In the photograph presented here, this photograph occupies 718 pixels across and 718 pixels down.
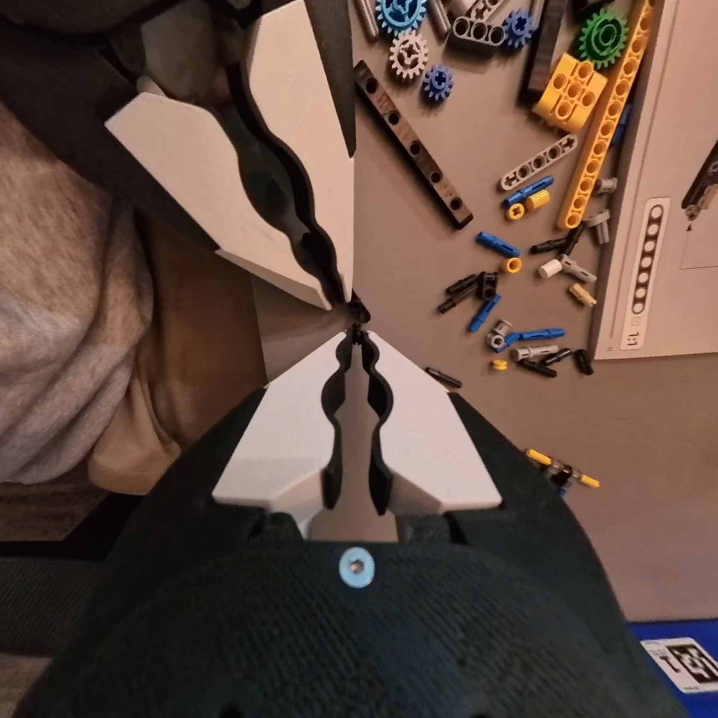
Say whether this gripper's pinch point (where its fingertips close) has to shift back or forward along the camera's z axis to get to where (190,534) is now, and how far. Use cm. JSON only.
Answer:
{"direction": "back", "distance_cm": 9.5}

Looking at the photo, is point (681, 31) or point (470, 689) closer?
point (470, 689)

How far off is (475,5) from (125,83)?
0.491ft

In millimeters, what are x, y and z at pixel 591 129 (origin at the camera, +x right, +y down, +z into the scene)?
(114, -112, 147)

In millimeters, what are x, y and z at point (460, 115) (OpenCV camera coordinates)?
(49, -118, 146)

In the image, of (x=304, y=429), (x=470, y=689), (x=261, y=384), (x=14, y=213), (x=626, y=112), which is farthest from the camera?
(x=261, y=384)

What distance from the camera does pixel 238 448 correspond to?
7.5 centimetres

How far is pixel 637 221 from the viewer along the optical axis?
15.5 cm

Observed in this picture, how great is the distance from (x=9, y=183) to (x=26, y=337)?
0.204 feet

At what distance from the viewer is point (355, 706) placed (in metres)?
0.04

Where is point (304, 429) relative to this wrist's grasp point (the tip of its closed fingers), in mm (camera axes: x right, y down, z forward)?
(-14, 33, -72)

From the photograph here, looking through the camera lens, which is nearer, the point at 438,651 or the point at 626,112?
the point at 438,651

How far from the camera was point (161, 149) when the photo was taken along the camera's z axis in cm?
8.5

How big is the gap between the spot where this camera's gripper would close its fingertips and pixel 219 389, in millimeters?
135

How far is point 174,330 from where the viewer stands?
0.641ft

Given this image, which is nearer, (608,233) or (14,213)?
(14,213)

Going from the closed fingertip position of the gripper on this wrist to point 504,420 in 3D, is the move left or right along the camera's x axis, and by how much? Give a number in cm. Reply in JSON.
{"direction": "right", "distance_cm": 9.2}

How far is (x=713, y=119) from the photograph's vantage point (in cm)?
14.2

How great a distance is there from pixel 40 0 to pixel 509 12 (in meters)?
0.17

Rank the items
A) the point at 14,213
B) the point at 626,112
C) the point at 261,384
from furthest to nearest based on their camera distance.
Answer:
the point at 261,384
the point at 626,112
the point at 14,213

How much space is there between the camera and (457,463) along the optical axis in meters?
0.07

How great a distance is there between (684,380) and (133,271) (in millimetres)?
327

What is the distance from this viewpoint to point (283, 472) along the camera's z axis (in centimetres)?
6.9

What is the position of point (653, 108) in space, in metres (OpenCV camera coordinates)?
(0.136, -0.116, 0.139)

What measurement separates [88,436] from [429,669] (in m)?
0.25

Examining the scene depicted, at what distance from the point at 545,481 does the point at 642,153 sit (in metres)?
0.18

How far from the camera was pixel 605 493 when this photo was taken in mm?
208
